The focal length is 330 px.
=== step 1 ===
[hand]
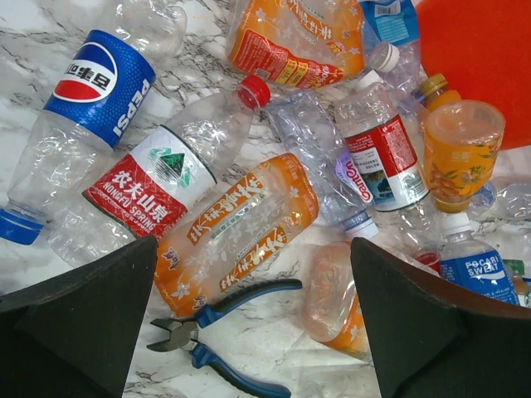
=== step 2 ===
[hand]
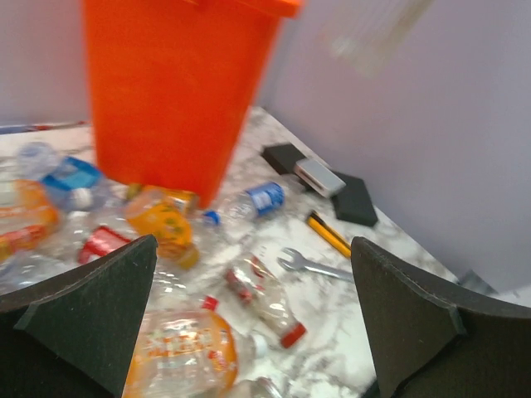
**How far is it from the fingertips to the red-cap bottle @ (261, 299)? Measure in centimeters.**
35.7 cm

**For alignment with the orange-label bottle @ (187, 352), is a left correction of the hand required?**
yes

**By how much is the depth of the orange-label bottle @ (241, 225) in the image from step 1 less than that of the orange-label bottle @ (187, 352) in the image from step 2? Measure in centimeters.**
7.8 cm

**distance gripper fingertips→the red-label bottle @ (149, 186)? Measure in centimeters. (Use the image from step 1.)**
13.9 cm

